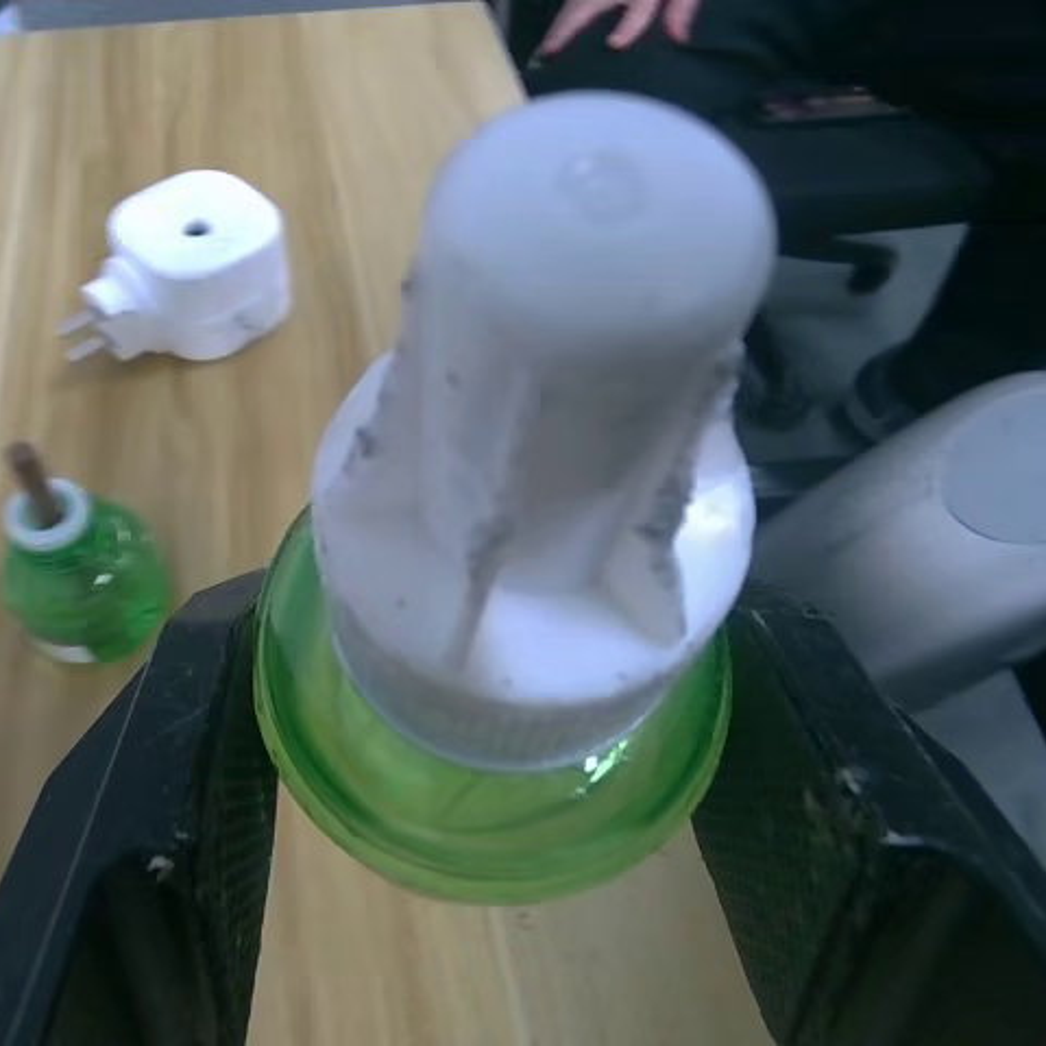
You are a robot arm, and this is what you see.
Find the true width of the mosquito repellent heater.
66 mm

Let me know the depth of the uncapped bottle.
228 mm

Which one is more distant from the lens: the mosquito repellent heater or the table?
The table

